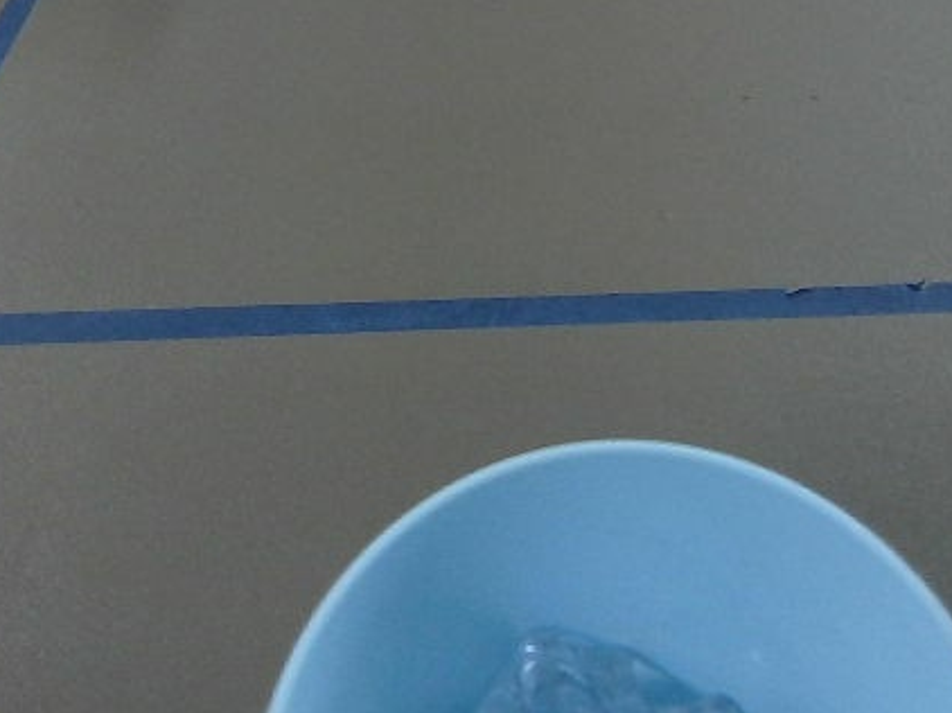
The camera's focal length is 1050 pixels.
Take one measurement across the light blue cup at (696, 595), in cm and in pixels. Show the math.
Real span ~ 8.9 cm
Opposite edges: (328, 595), (932, 595)
Span in pixels = 932 - 328 = 604 px
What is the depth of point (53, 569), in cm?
21.1
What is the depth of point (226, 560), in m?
0.213
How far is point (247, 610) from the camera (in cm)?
20.5
